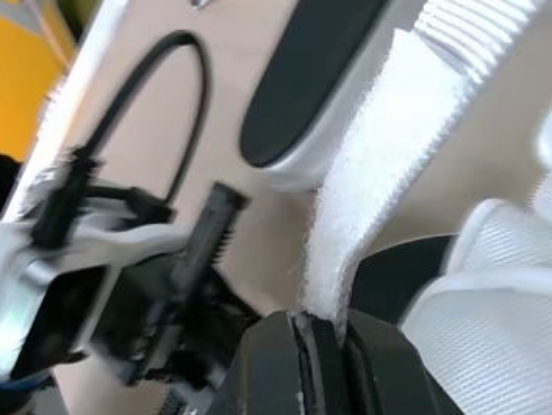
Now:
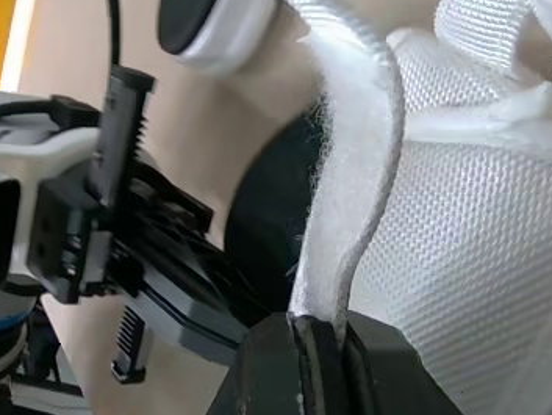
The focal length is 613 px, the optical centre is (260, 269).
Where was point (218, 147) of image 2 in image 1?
[277, 255]
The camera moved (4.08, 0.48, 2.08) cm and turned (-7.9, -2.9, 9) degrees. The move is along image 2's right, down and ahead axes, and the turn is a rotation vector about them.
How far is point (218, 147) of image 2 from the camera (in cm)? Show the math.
Same point in image 1: (277, 255)
Lens distortion: small
Corrected for the turn = (277, 255) rotated by (7.9, 2.9, -9) degrees = (299, 165)
Parallax in x = 299 - 218 = 81 px
Pixels from centre = 299 - 260 = 39 px
Depth = (focal length × move right - pixels from centre × move ahead) / parallax = (613 × 4.08 - 39 × 2.08) / 81 = (2501.04 - 81.12) / 81 = 2419.92 / 81 = 29.9 cm
